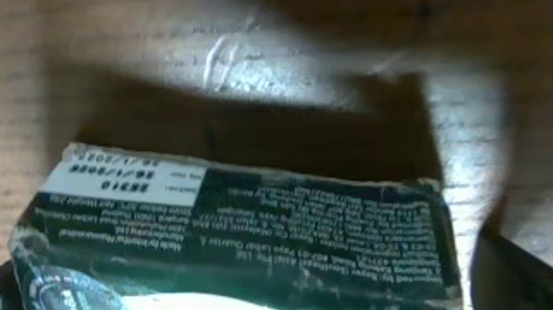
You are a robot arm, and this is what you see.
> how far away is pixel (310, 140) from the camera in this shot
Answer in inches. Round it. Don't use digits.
four inches
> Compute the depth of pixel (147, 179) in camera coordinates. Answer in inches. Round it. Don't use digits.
three inches
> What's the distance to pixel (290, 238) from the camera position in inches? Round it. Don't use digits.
three inches
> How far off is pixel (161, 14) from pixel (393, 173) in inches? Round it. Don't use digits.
two inches
